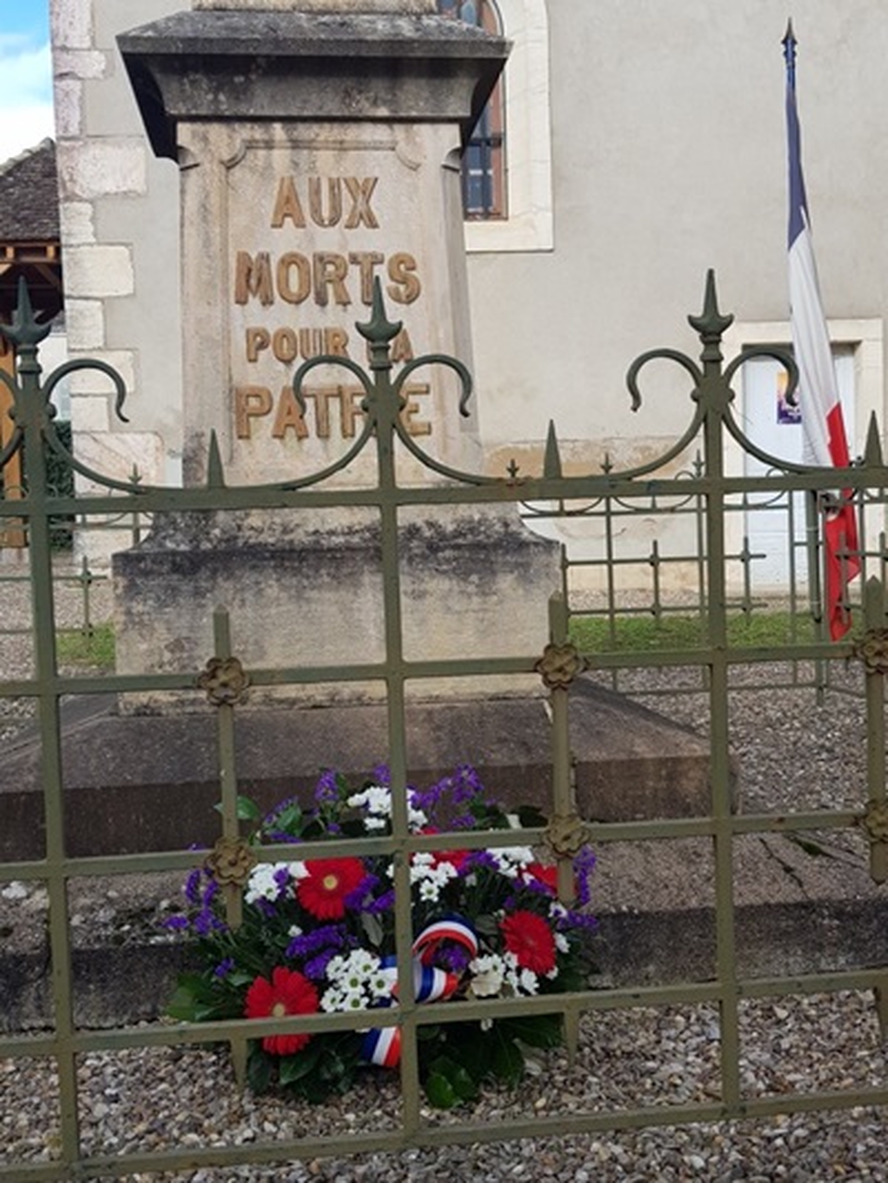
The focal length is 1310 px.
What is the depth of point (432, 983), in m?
2.41
